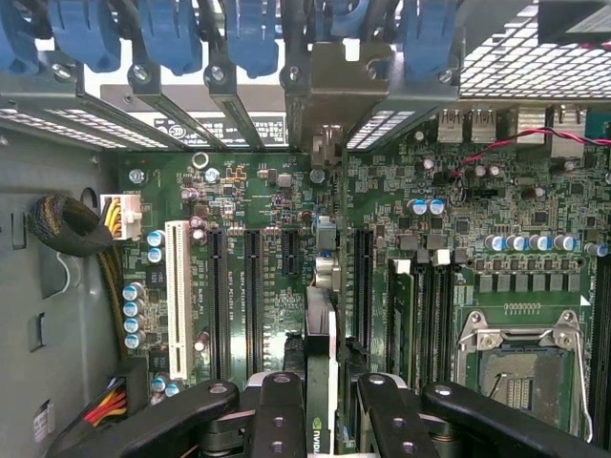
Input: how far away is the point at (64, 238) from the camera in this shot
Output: 14.8 centimeters
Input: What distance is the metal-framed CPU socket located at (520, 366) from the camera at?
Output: 22.1 centimeters
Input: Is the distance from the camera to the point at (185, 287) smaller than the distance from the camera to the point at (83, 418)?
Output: Nope
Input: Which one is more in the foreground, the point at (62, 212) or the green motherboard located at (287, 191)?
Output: The point at (62, 212)
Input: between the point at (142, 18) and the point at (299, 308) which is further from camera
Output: The point at (299, 308)
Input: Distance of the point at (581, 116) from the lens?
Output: 18.3 centimeters
